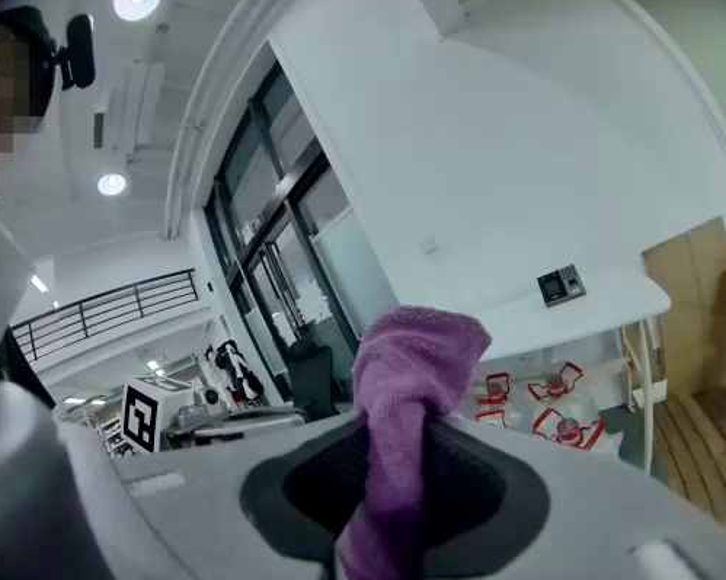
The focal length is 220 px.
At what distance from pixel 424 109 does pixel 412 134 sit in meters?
0.184

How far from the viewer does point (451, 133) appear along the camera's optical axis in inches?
44.18

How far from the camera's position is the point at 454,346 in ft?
0.345

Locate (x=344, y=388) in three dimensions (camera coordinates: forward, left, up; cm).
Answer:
(271.0, 26.7, -128.2)

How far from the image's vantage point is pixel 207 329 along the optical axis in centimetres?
511.5

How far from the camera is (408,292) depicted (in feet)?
4.980

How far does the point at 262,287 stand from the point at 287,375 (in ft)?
5.337

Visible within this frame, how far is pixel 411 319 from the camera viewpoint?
113 mm

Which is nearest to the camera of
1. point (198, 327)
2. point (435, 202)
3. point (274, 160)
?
point (435, 202)

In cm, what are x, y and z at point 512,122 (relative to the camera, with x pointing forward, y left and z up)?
(89.9, -78.6, 95.2)

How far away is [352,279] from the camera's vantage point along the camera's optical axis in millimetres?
2264

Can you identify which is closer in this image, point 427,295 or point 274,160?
point 427,295

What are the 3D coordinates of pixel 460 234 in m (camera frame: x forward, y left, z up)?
(1.225, -0.574, 0.340)

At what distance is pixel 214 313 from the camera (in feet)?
14.653

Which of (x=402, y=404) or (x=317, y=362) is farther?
(x=317, y=362)

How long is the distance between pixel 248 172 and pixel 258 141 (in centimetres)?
52.7

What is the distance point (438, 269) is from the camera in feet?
4.434

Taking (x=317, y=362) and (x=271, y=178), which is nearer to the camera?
(x=317, y=362)

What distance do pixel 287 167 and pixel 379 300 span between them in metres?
2.023

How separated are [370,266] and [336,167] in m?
0.907

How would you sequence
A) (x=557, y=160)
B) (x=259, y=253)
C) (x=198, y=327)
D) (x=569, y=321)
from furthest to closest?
(x=198, y=327) → (x=259, y=253) → (x=557, y=160) → (x=569, y=321)

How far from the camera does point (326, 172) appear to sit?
222.9 centimetres

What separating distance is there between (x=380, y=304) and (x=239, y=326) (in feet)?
10.755
